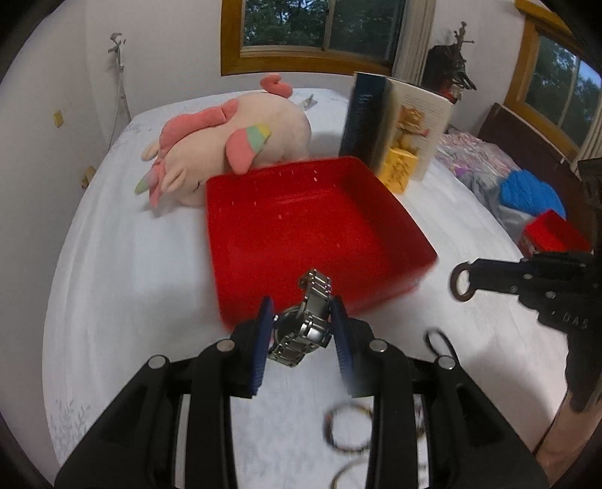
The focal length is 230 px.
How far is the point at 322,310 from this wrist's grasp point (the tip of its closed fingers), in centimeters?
1.9

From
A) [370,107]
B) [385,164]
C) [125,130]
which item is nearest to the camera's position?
[370,107]

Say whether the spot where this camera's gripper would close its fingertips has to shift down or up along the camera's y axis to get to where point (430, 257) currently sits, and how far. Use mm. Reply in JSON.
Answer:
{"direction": "up", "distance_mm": 23}

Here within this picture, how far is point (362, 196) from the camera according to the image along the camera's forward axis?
1.208ft

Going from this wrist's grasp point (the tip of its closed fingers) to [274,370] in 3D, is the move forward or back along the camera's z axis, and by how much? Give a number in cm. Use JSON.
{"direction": "forward", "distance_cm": 8.8}

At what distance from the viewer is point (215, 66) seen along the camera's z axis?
1.15 meters

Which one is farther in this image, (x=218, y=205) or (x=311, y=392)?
(x=218, y=205)

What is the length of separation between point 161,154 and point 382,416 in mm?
362

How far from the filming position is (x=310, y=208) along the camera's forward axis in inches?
14.75

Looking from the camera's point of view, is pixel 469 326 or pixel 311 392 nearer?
pixel 311 392

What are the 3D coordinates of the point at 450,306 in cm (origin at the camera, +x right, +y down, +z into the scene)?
(21.3, 8.3, 27.5)

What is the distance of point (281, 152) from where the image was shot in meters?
0.37

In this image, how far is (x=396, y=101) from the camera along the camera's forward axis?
27.3cm

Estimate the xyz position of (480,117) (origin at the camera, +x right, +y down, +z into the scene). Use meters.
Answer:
(2.007, -1.461, 1.700)

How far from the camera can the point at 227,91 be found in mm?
1346

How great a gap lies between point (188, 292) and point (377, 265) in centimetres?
25.7

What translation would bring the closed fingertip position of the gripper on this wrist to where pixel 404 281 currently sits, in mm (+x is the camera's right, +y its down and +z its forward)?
(113, 2, 104)

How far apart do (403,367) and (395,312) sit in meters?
0.23

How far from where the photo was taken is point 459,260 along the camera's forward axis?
0.33 m

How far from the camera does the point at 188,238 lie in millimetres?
319

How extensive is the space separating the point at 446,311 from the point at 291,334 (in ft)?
0.87

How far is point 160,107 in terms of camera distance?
2.512 ft

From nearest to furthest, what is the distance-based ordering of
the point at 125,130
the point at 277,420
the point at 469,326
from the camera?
1. the point at 277,420
2. the point at 469,326
3. the point at 125,130

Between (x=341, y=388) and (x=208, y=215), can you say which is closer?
(x=341, y=388)

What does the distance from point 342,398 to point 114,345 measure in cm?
28.8

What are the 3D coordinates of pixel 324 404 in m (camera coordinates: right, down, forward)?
(0.023, 0.162, 0.198)

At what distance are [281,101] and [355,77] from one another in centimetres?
13.5
